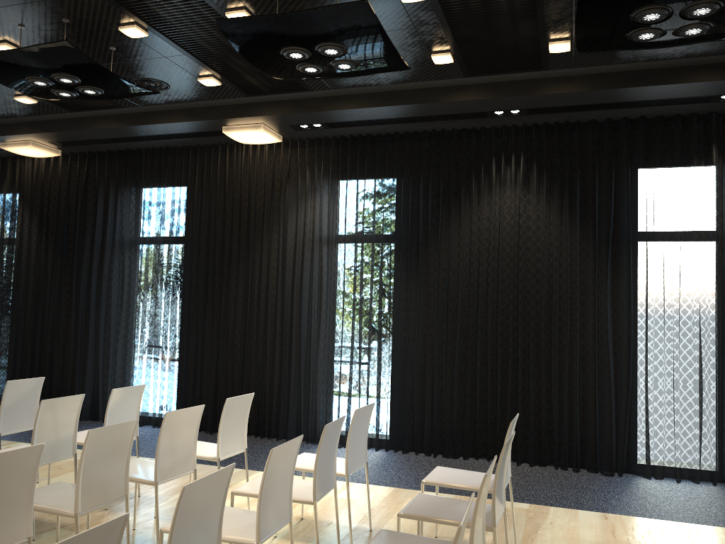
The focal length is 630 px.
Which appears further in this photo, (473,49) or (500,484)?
(473,49)

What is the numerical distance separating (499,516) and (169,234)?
5.73m

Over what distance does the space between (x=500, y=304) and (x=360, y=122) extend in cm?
243

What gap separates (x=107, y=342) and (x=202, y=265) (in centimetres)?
161

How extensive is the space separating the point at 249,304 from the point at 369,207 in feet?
5.88

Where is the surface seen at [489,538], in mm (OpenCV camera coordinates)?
(854, 1790, 4217)

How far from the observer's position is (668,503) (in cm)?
515

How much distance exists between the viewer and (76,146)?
26.6 feet

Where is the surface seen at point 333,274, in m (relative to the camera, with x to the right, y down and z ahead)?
(-0.32, 0.03, 7.09)

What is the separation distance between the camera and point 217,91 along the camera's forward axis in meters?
6.33

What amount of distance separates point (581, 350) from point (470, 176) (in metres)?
2.12

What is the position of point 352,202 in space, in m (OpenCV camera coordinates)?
(-0.12, -0.77, 7.03)

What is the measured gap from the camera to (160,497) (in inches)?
193

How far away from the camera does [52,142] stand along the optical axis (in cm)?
795

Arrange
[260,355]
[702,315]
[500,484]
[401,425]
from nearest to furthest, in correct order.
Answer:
1. [500,484]
2. [702,315]
3. [401,425]
4. [260,355]

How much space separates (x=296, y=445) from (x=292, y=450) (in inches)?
1.4

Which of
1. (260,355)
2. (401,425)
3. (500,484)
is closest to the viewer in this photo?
(500,484)

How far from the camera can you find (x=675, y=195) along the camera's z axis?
597cm

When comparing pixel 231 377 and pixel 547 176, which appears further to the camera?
pixel 231 377

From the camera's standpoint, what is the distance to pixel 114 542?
1.85 metres

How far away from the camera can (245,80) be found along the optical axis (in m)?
6.08

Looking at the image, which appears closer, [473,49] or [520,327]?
[473,49]

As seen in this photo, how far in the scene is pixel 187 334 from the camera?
7513 millimetres
